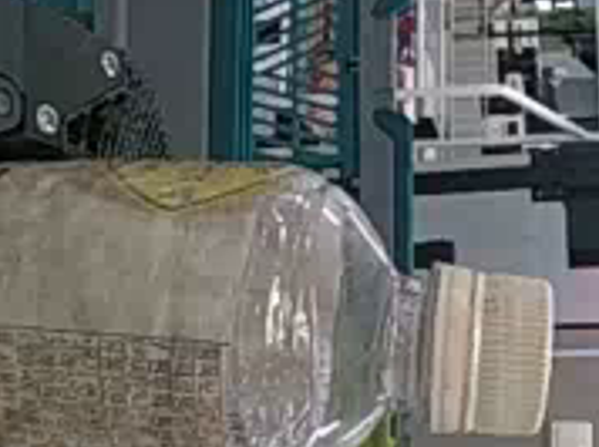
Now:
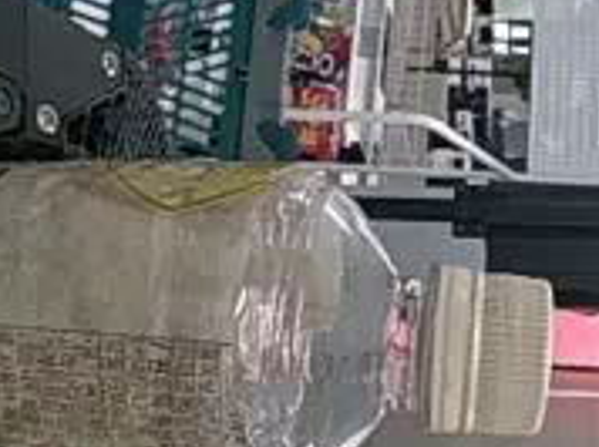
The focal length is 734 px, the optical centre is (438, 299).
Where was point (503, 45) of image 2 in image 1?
[546, 2]
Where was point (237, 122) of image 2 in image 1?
[353, 111]
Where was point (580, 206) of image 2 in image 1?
out of view
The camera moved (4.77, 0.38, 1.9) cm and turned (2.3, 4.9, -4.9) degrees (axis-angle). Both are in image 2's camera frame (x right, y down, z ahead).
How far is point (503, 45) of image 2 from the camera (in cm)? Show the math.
In image 1: (546, 2)
Lens distortion: small
Without the rotation = (546, 2) rotated by (-2.3, -4.9, 4.9) degrees = (504, 46)
Parallax in x = 504 - 503 = 1 px, too small to triangulate
Depth by eye ~ 870.0 cm
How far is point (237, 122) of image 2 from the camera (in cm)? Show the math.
In image 1: (353, 111)
Lens distortion: small
Without the rotation = (353, 111) rotated by (-2.3, -4.9, 4.9) degrees = (305, 131)
Parallax in x = 305 - 237 = 68 px
Pixels from centre = 305 - 438 = -133 px
Depth = (focal length * move right - pixels from centre * move ahead) / parallax = (734 * 4.77 - (-133) * 1.9) / 68 = (3501.18 - (-252.7)) / 68 = 3753.88 / 68 = 55.2 cm
